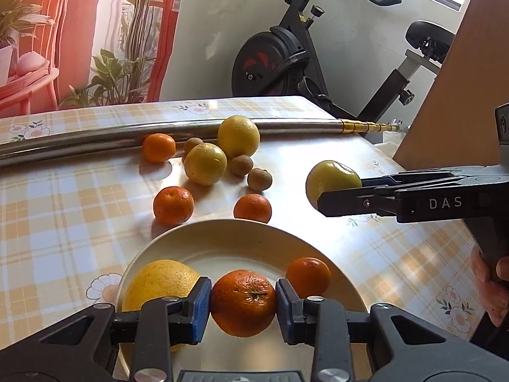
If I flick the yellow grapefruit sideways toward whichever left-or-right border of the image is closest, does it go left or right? left
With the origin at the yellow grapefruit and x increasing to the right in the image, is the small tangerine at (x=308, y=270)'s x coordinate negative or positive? positive
